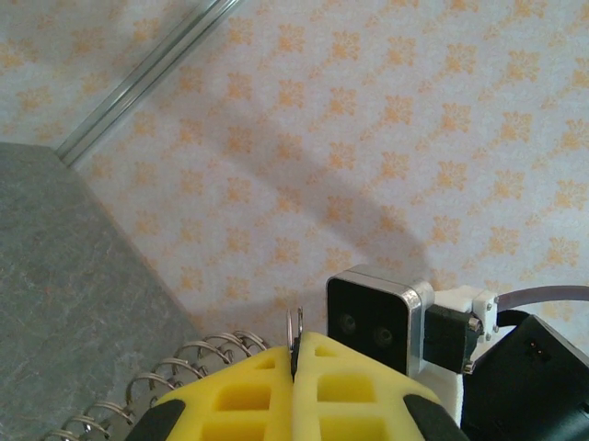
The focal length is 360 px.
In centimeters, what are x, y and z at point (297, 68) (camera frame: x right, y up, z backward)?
(1.3, 26.8, -63.1)

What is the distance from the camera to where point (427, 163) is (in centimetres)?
61.6

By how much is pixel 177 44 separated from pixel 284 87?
0.204 metres

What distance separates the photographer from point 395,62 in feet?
1.983

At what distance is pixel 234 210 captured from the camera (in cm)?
68.0

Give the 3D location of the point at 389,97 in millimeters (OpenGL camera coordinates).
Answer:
(170, 210, -613)

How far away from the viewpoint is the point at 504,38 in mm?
571

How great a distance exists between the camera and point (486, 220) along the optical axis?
2.008ft

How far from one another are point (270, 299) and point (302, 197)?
0.669ft

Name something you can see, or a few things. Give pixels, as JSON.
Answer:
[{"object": "keyring", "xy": [300, 323]}]

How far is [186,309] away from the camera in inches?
28.28

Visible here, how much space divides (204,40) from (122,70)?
153 mm

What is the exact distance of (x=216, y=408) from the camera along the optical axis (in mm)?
66

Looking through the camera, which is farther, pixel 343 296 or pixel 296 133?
pixel 296 133

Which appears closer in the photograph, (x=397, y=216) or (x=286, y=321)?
(x=397, y=216)

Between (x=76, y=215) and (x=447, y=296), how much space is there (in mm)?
622

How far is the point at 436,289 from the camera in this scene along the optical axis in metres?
0.642

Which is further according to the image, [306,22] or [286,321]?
[286,321]
